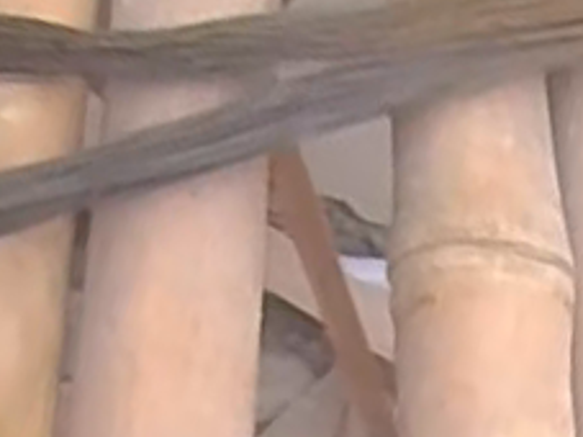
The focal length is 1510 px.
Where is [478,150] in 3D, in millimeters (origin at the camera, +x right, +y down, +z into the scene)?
(65, -24, 521)

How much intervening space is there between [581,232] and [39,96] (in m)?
0.20

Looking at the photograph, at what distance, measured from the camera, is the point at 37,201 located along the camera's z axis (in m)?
0.50

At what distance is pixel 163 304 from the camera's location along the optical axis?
50.8 cm

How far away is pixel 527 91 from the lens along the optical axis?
545mm

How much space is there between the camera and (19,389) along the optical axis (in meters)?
0.50

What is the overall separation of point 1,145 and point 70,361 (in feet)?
0.26

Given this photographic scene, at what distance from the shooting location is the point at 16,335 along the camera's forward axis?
50.3 cm

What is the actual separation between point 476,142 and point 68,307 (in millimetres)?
151

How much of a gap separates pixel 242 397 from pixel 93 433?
51 millimetres

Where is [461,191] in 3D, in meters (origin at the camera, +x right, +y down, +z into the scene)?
(0.058, -0.009, 0.513)

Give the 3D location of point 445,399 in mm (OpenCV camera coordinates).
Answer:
(50, 59, 492)

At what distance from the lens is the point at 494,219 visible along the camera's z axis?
0.51 m

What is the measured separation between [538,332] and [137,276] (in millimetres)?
136

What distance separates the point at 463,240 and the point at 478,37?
0.246 feet

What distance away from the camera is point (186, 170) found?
0.52 m

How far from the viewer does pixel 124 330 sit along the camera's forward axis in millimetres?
505

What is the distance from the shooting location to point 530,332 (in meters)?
0.49
